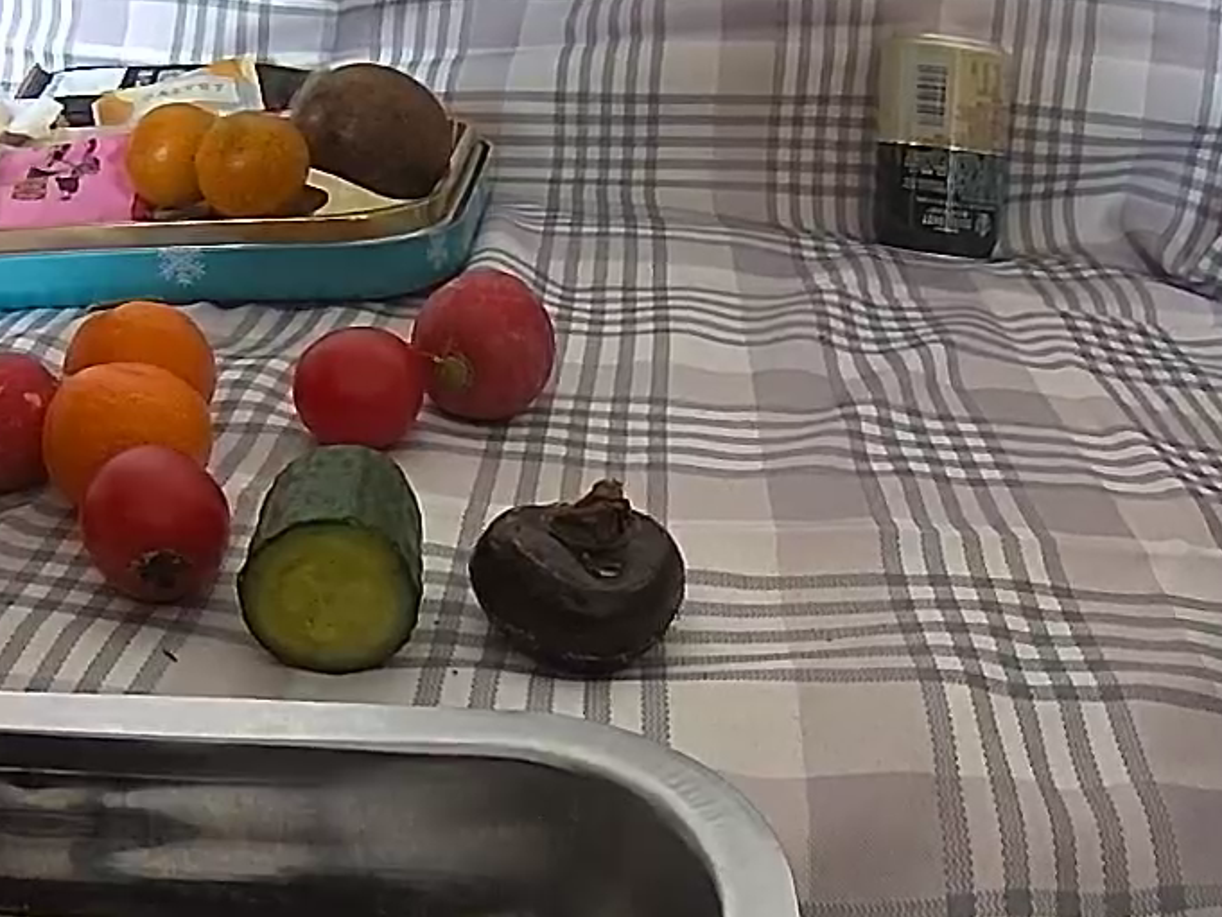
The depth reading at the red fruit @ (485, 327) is 343 mm.
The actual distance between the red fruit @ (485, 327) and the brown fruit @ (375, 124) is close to 149 mm.
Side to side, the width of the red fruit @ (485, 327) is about 35 mm.
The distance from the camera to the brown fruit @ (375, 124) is 447 mm.
